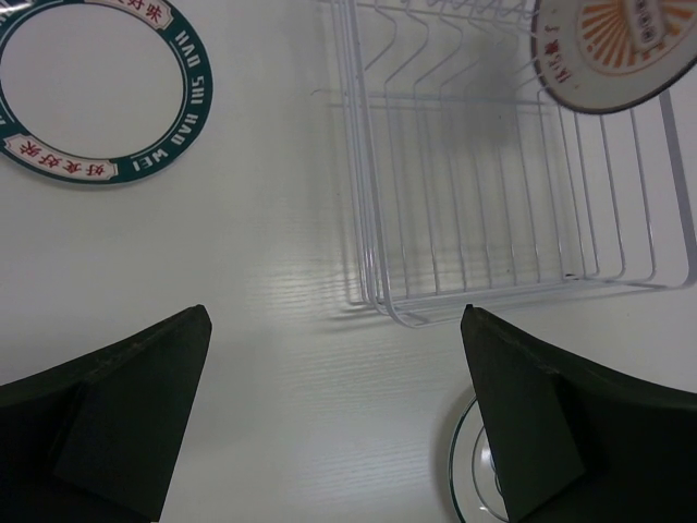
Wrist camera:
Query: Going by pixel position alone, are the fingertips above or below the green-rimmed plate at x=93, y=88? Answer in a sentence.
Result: The fingertips appear below the green-rimmed plate at x=93, y=88 in the frame.
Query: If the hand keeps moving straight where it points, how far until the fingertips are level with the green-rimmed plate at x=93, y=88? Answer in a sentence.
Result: The forward offset of the green-rimmed plate at x=93, y=88 from the gripper's fingertips along the gripper's pointing direction is 24.8 cm.
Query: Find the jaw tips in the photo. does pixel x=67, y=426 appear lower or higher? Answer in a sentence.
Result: In the photo, pixel x=67, y=426 appears lower than the jaw tips.
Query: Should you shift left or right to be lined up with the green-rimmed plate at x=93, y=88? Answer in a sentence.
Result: To reach the green-rimmed plate at x=93, y=88, the hand has to go left.
